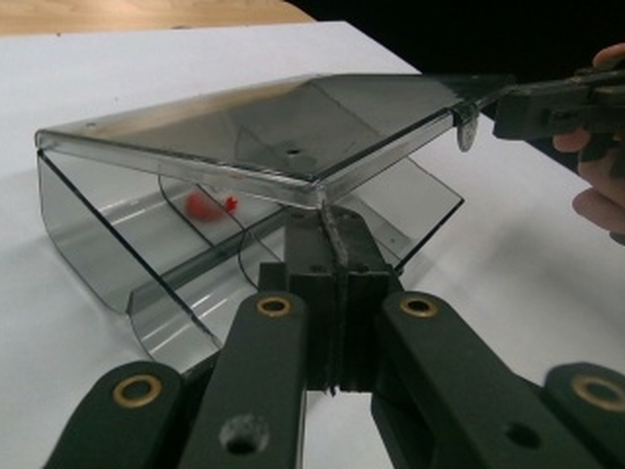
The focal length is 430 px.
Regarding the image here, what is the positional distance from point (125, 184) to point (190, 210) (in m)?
0.035

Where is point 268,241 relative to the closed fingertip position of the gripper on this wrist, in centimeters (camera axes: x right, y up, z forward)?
(-2.3, -0.2, 11.1)

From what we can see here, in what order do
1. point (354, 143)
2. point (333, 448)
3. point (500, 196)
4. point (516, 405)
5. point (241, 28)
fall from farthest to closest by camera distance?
point (241, 28) → point (500, 196) → point (333, 448) → point (354, 143) → point (516, 405)

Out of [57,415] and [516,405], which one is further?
[57,415]

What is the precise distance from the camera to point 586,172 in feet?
0.890

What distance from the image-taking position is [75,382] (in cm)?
14.2

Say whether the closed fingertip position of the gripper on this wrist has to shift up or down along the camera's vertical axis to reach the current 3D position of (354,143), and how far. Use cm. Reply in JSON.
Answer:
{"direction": "up", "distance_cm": 2.9}

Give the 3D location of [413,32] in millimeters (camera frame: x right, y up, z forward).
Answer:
(222, 452, 967)

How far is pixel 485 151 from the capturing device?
1.451 ft

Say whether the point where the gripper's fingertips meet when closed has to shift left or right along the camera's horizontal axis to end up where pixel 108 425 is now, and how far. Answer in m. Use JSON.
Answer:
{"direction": "left", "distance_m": 0.025}

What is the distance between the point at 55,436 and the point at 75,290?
0.057 m

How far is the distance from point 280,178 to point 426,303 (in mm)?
41

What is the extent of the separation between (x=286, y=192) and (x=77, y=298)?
0.118m

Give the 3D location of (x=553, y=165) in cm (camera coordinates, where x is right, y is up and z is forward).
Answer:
(26.4, 7.6, 48.9)

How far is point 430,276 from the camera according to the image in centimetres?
26.7

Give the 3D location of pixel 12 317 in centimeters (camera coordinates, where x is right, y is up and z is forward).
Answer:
(-11.1, -3.1, 14.7)

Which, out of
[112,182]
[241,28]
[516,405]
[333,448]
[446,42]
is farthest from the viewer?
[446,42]

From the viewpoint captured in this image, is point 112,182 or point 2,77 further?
point 2,77

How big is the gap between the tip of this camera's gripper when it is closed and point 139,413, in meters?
0.067

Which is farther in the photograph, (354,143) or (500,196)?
(500,196)

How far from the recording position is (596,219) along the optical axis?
275 millimetres

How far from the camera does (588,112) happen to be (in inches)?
8.68

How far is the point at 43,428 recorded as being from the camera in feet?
0.424

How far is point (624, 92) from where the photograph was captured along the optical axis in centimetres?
21.7

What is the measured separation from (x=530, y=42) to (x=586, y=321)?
0.703 m

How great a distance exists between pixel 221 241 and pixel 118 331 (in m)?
0.070

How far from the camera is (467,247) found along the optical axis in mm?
307
